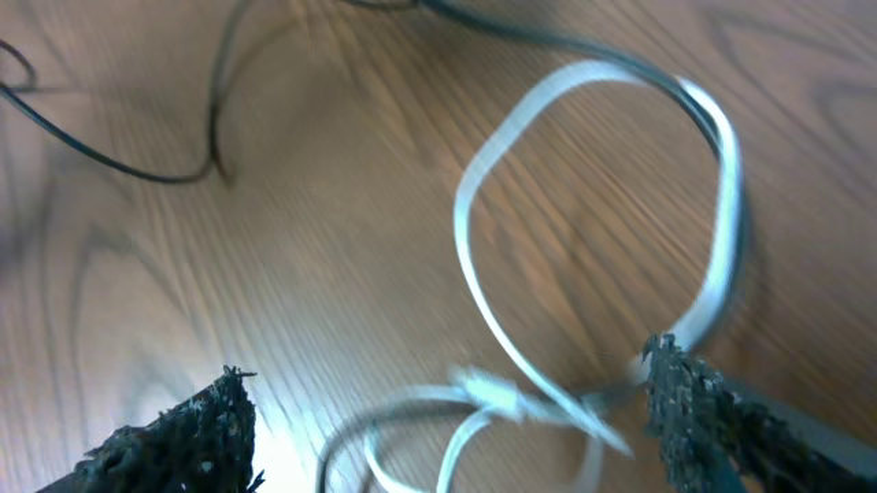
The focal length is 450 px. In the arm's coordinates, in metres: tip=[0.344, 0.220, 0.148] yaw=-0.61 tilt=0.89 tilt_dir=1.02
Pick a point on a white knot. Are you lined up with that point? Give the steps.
White knot: pixel (507, 397)
Spot straight below the gripper: (456, 441)
Gap right in the image ≈ 0.029 m
Gap up in the image ≈ 0.021 m
Image right, in the arm's axes = (cos(yaw), sin(yaw)) = (cos(-0.61), sin(-0.61)) = (0.820, -0.573)
Image up, in the arm's axes = (-sin(yaw), cos(yaw)) = (0.573, 0.820)
Move = gap right * image right + gap up * image up = 0.029 * (0.820, -0.573) + 0.021 * (0.573, 0.820) = (0.036, 0.001) m
Target = tip + move = (0.344, 0.220) + (0.036, 0.001) = (0.380, 0.221) m
Length of the move = sqrt(0.036^2 + 0.001^2) = 0.036 m
Lined up (within 0.02 m)? 0.036 >= 0.02, so no
